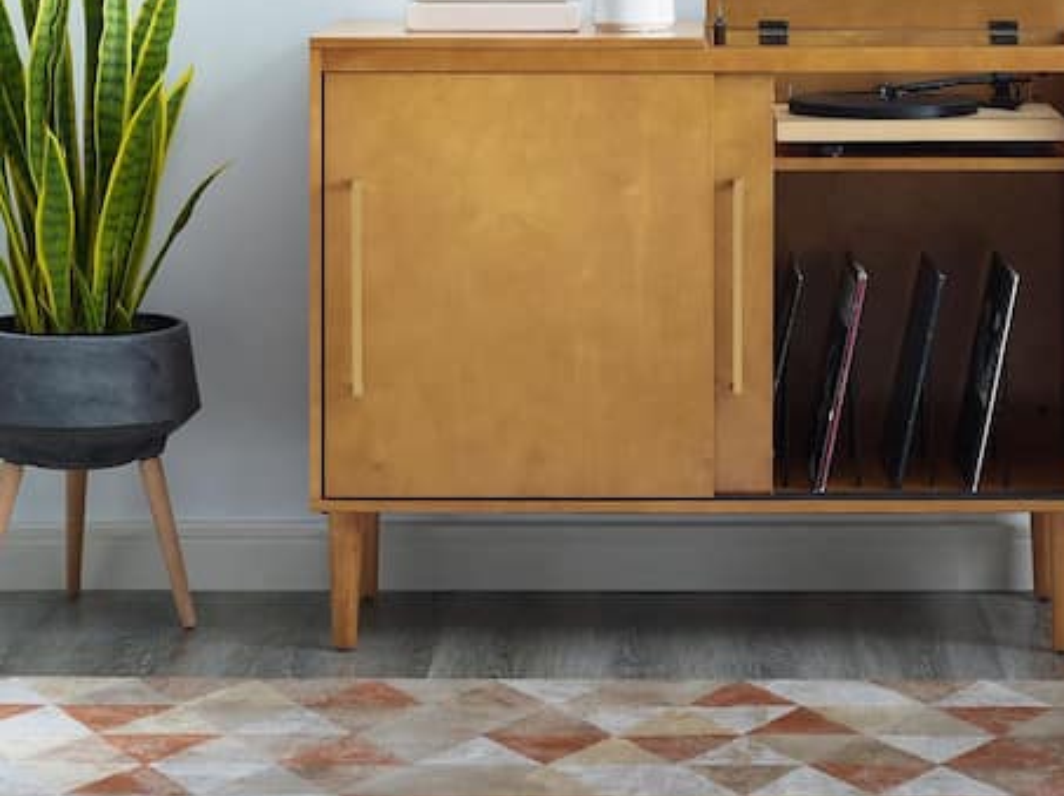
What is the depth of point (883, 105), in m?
3.070
